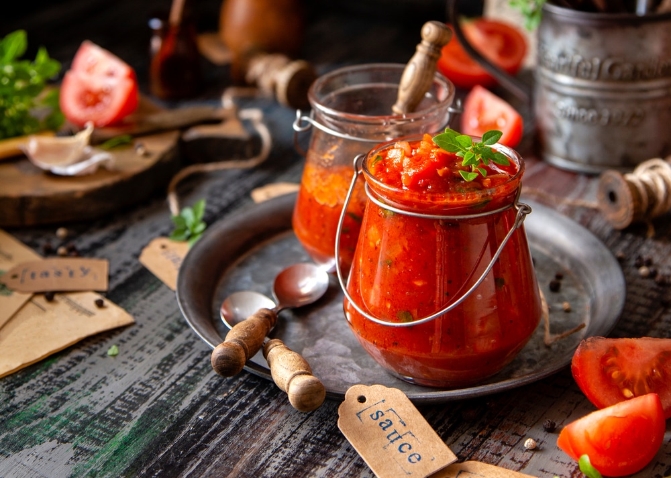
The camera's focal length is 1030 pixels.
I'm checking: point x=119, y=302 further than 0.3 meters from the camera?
Yes
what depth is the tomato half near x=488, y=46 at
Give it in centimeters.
75.7 centimeters
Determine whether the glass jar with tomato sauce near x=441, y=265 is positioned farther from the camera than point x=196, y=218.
No
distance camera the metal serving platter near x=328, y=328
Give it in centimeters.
48.9 centimeters
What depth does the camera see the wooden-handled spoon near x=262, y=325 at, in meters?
0.454 meters
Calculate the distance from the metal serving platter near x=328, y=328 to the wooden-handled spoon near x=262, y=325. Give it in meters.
0.046 meters
